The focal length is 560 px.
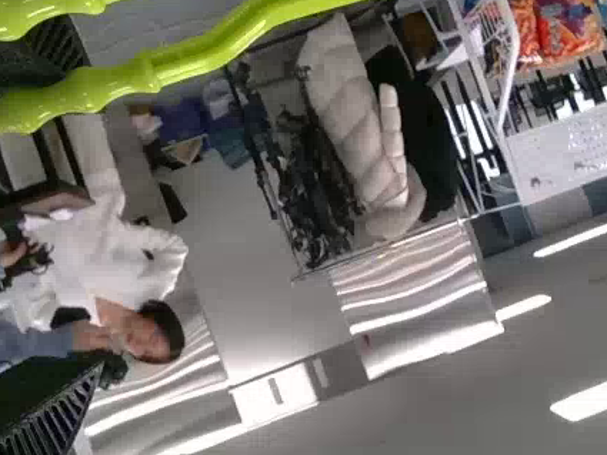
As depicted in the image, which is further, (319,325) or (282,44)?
(319,325)

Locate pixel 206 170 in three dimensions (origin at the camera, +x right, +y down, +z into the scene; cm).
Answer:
(-81.7, -47.9, 471.7)

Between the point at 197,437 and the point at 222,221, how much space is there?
1.703 meters

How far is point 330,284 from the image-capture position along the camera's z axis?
408.0 cm

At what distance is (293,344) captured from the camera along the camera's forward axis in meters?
4.128

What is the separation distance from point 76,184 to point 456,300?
9.001 ft

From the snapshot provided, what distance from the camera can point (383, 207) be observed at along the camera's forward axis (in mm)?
3457

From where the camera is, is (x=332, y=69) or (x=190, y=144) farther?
(x=190, y=144)

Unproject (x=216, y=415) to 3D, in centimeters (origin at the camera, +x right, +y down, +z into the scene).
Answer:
(-59.7, 129.4, 381.1)

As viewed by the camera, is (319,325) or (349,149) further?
(319,325)

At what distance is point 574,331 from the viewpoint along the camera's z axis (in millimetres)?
4172

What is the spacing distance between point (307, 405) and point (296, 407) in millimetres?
81

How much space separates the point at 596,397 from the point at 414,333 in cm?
122.1

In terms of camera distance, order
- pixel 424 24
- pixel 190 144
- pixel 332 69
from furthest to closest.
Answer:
pixel 190 144 > pixel 424 24 > pixel 332 69

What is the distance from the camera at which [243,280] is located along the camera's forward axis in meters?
4.230

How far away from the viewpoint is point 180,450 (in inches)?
149.80

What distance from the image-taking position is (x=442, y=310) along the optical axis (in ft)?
12.772

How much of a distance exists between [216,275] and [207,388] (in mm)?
875

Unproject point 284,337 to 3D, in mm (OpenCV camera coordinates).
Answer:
(-138, 815, 4141)

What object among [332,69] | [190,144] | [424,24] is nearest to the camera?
[332,69]

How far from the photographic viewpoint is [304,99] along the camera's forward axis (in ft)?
11.037

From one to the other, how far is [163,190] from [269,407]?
2062 mm

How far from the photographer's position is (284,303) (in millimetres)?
4146
